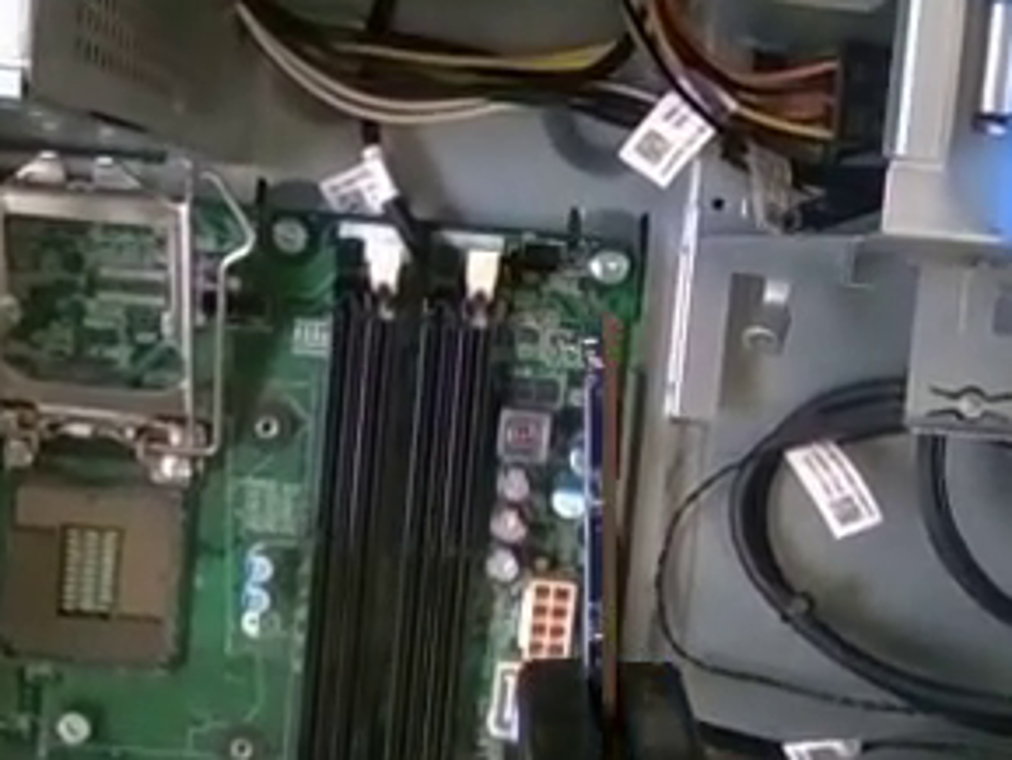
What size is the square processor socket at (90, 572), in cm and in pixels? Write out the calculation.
True size ≈ 4.1 cm
Edges: (5, 564), (183, 581)
Size in pixels = sqrt((183 - 5)^2 + (581 - 564)^2) = 179 px
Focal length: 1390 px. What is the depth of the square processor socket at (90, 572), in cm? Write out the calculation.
Distance = focal length * true size / size in pixels = 1390 * 4.1 / 179 = 31.8 cm
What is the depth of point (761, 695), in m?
0.335
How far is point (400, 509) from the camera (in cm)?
31.0
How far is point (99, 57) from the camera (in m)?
0.199
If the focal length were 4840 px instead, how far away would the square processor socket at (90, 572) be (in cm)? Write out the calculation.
Distance = focal length * true size / size in pixels = 4840 * 4.1 / 179 = 110.9 cm
